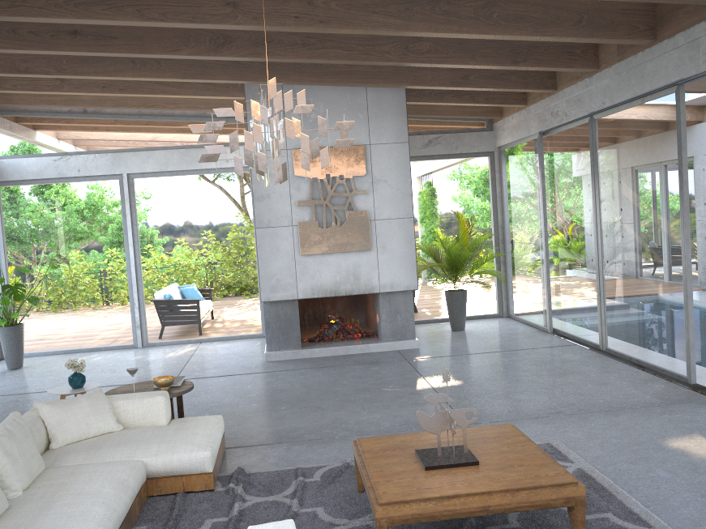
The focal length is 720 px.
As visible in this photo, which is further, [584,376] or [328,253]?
[328,253]

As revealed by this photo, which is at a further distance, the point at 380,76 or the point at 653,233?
the point at 380,76

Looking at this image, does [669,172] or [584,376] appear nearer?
[669,172]

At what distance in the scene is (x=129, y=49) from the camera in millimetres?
7133

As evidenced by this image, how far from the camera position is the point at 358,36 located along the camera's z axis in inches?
289

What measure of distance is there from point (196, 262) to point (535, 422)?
6.80 m

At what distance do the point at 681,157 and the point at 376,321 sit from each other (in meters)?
4.67

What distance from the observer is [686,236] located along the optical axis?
21.3ft

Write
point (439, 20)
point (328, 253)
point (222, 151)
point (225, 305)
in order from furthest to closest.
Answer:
point (225, 305) > point (328, 253) > point (439, 20) > point (222, 151)

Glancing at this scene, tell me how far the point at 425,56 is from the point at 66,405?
15.8 feet

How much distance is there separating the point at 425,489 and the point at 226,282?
8.06m

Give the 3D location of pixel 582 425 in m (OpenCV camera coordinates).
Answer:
(1.79, 1.26, 5.60)

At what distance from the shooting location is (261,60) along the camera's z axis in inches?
290

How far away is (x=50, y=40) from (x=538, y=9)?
4.65 metres

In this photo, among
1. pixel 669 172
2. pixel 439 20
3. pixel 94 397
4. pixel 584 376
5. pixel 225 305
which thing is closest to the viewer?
pixel 94 397

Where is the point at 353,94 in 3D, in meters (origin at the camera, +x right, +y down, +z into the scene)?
(0.00, -2.17, 9.15)

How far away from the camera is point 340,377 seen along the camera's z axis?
7979 mm

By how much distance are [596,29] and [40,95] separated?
302 inches

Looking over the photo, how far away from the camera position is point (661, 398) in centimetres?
620

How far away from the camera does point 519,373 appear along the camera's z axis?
24.7 ft

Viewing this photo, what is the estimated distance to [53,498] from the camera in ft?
12.8

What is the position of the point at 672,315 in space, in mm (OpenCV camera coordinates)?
(3044, 487, 6841)

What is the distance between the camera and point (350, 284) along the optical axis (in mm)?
9277
